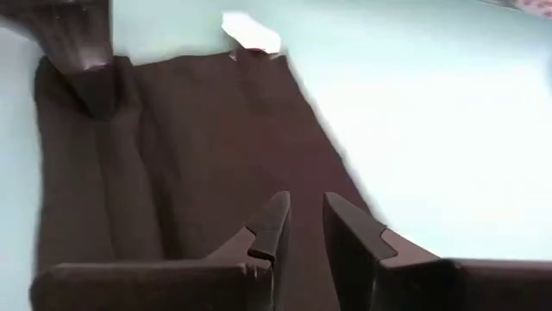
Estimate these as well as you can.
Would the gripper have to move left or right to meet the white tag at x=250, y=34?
left

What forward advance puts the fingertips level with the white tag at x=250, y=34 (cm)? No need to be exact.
20 cm

